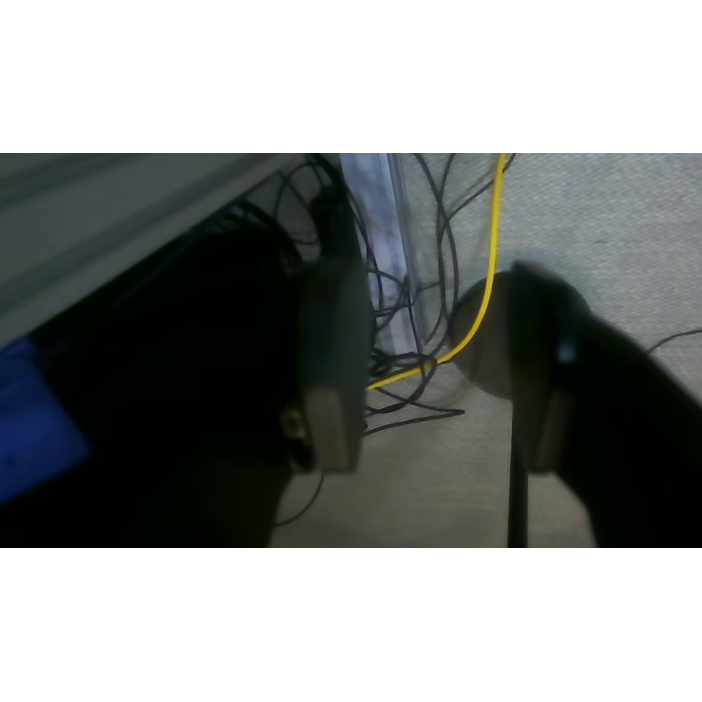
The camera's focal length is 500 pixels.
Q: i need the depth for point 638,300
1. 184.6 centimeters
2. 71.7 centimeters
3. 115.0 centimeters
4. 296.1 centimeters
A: 2.
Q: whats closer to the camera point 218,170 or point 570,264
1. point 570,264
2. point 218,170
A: 2.
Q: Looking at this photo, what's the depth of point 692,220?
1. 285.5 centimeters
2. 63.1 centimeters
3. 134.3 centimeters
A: 2.
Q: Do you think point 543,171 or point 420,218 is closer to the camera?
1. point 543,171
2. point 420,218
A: 1.
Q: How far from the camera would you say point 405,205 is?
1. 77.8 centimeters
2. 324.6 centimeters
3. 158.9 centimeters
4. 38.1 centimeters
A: 1.
